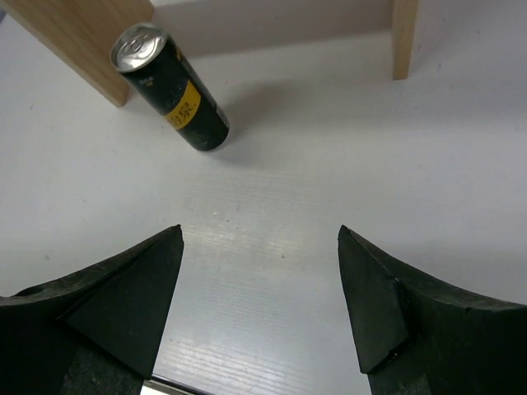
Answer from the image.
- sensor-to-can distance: 270 mm
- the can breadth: 53 mm
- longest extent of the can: 146 mm
